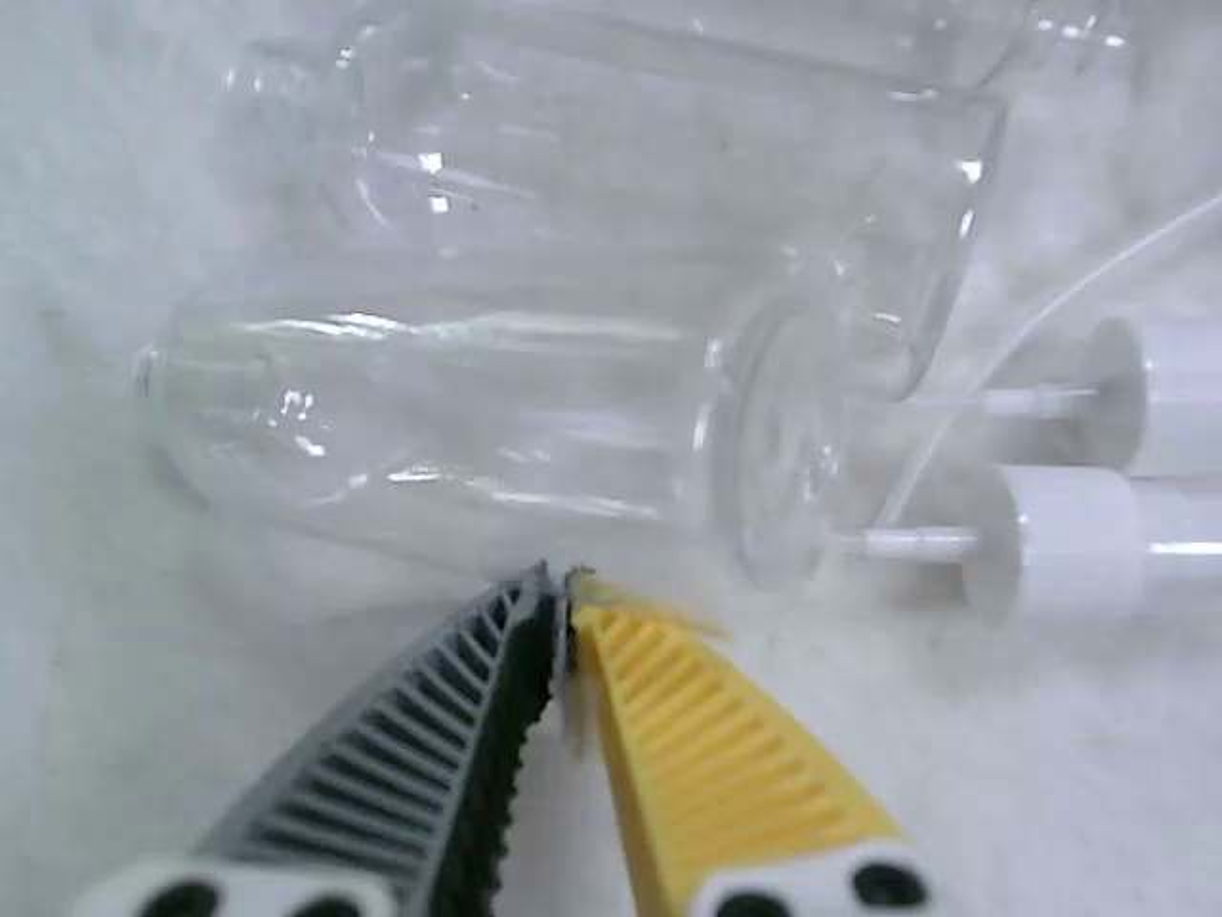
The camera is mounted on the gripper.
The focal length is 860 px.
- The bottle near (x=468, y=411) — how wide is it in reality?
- Best guess: 0.059 metres.
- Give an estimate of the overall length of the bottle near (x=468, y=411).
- About 0.132 metres.
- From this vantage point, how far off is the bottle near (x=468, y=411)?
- Estimated at 0.152 metres.
